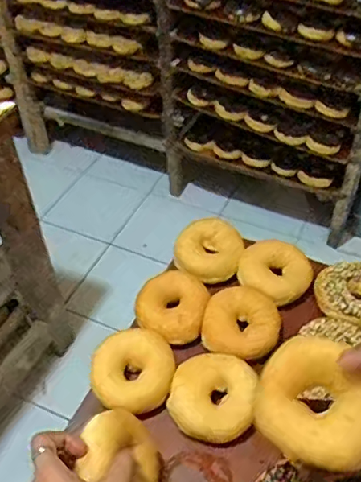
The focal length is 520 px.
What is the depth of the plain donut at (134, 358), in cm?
57.9
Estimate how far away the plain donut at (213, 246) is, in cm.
71.7
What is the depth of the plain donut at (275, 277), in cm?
67.0
